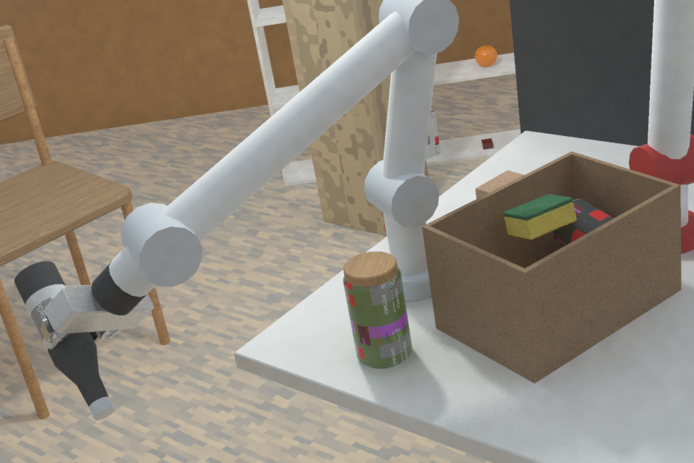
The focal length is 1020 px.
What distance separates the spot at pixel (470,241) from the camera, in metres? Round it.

1.5

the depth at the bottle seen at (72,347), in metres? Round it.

1.4

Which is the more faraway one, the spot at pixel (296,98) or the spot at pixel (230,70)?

spot at pixel (230,70)

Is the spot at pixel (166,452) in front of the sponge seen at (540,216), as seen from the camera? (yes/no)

no

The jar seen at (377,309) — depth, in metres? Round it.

1.4

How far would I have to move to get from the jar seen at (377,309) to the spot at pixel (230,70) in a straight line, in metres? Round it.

3.0

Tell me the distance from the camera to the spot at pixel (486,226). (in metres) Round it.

1.5

